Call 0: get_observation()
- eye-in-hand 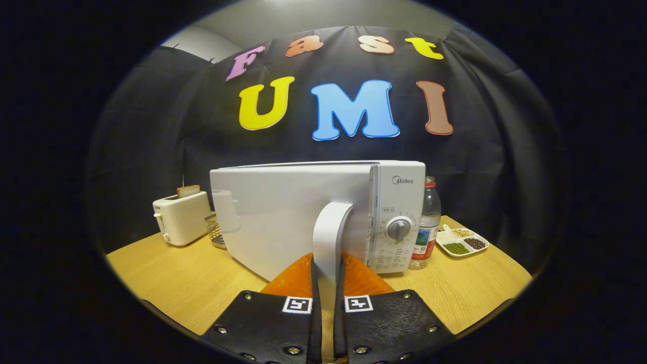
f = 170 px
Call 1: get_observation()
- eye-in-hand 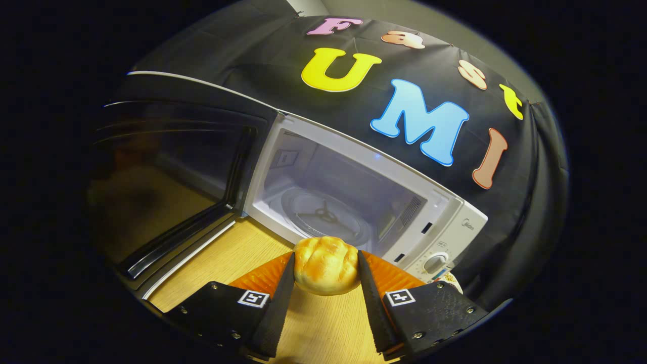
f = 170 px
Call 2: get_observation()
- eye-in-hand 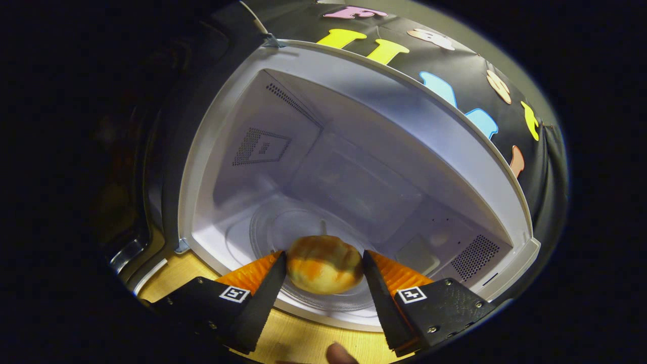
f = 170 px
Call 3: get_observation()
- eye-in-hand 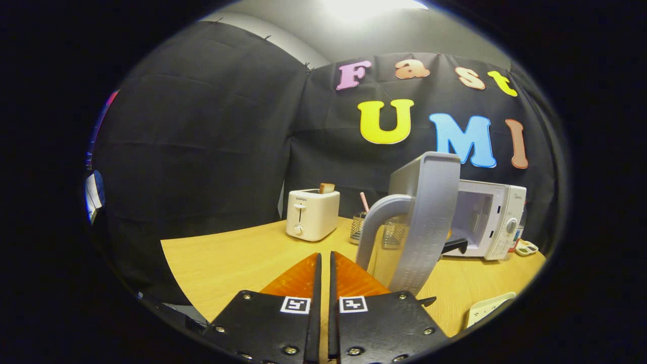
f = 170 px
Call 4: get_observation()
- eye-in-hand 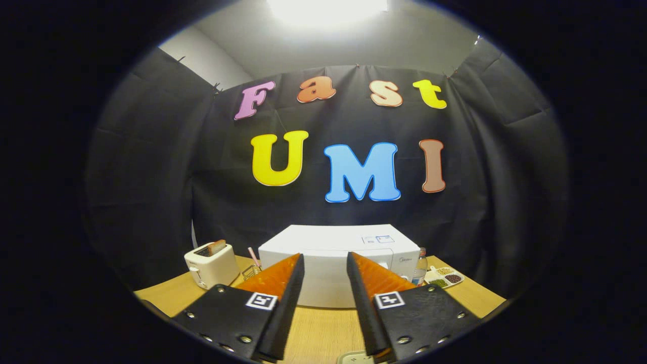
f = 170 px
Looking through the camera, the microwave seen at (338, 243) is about 42 cm away.
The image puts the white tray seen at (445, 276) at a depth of 42 cm.
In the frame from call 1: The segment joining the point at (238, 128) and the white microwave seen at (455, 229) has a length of 34 cm.
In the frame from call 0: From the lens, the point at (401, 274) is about 27 cm away.
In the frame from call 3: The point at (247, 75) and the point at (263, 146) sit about 56 cm from each other.
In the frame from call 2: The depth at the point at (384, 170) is 30 cm.
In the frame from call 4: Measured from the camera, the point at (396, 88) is 73 cm away.
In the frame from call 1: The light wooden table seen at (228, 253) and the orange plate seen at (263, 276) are 19 cm apart.
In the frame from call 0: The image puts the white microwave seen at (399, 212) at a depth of 23 cm.
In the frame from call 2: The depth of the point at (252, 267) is 10 cm.
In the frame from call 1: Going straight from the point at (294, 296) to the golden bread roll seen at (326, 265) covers 15 cm.
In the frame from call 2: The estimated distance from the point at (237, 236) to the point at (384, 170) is 27 cm.
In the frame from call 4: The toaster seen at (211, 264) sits 37 cm from the camera.
